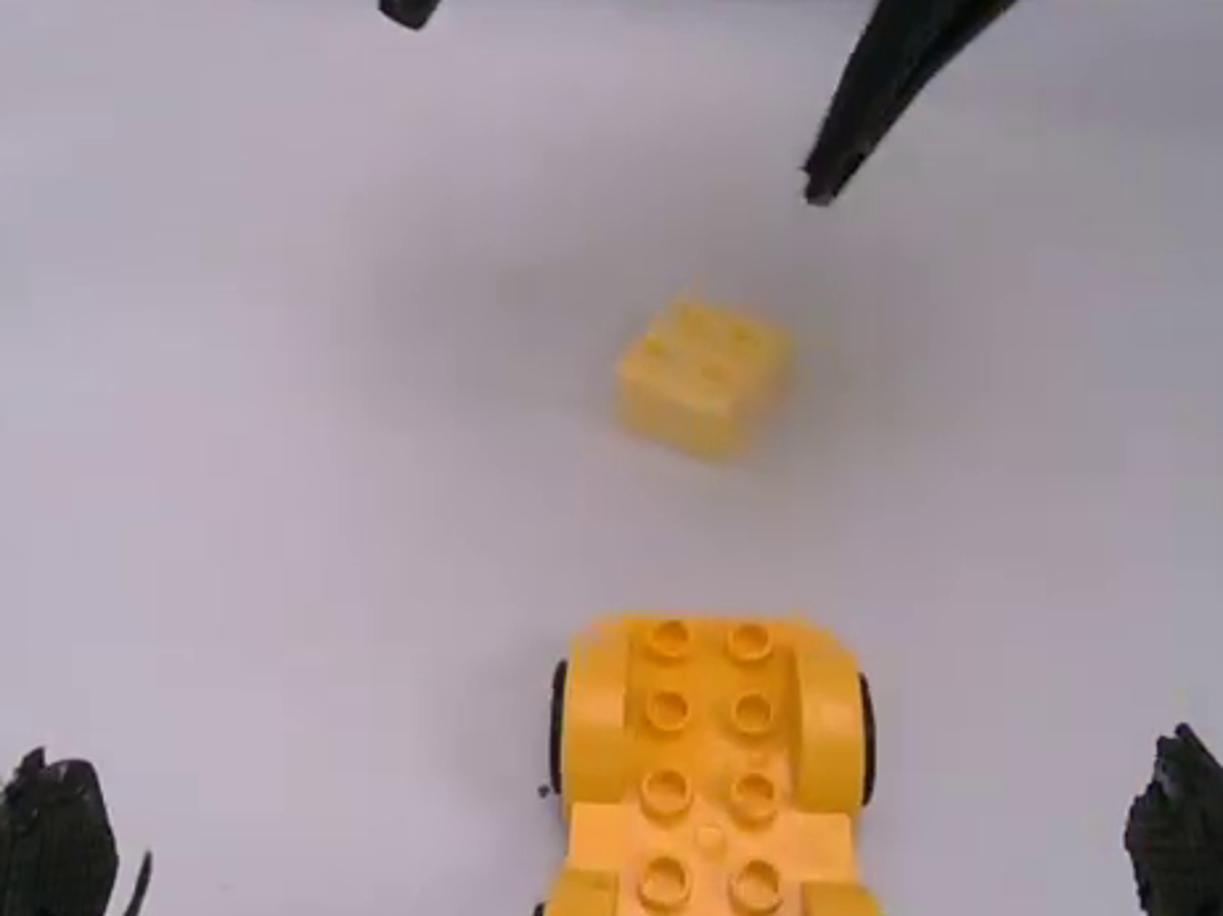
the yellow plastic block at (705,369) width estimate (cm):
3.9
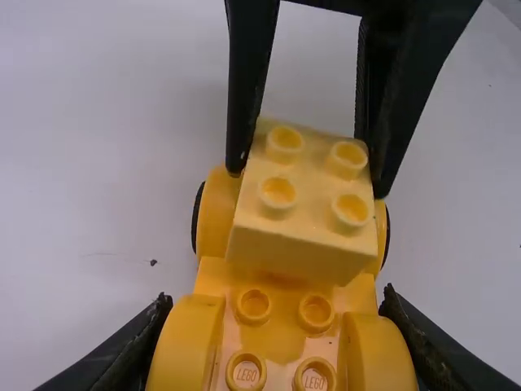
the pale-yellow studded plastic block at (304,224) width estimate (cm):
3.3
